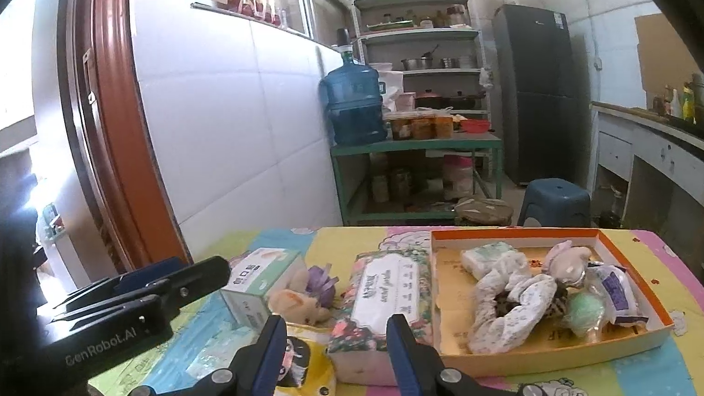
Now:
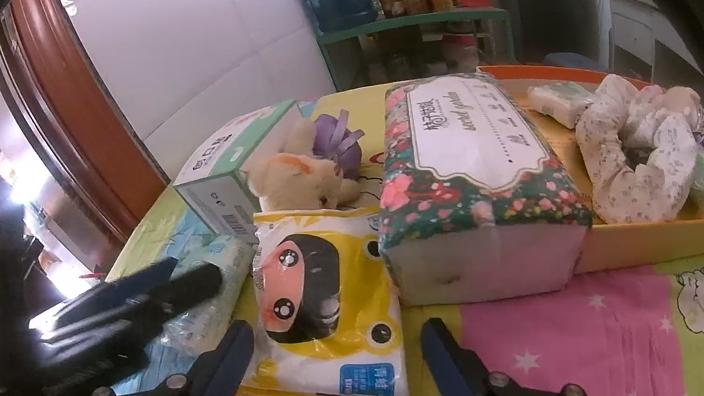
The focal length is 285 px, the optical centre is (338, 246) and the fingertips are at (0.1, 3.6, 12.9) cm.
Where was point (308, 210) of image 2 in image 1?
[298, 324]
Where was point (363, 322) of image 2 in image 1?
[317, 384]
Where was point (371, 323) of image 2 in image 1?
[320, 385]
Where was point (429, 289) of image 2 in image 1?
[349, 375]
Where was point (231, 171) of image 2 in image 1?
[260, 295]
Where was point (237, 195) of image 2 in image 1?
[260, 307]
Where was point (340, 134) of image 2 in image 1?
[323, 280]
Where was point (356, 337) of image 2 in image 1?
[312, 390]
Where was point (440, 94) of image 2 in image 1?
[381, 271]
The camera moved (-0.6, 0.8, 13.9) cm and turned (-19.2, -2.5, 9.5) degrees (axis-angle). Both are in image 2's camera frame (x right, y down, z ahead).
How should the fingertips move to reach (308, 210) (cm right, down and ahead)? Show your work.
In image 1: (298, 324)
Lens distortion: too large to triangulate
Depth by eye ≈ 14.9 cm
Right of the camera = (x − centre x) × depth / focal length = (308 − 338) × 14.9 / 285 = -1.6 cm
Down from the camera = (y − centre y) × depth / focal length = (210 − 246) × 14.9 / 285 = -1.9 cm
Offset = (right, down, depth) − fingertips = (-1.6, -1.9, 14.9) − (0.1, 3.6, 12.9) = (-1.7, -5.5, 2.0) cm
Would the fingertips close on that exact spot? no
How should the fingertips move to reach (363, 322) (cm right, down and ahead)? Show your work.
In image 1: (317, 384)
Lens distortion: too large to triangulate
Depth by eye ≈ 11.7 cm
Right of the camera = (x − centre x) × depth / focal length = (363 − 338) × 11.7 / 285 = 1.0 cm
Down from the camera = (y − centre y) × depth / focal length = (322 − 246) × 11.7 / 285 = 3.1 cm
Offset = (right, down, depth) − fingertips = (1.0, 3.1, 11.7) − (0.1, 3.6, 12.9) = (0.9, -0.5, -1.2) cm
Would the fingertips close on that exact spot? yes
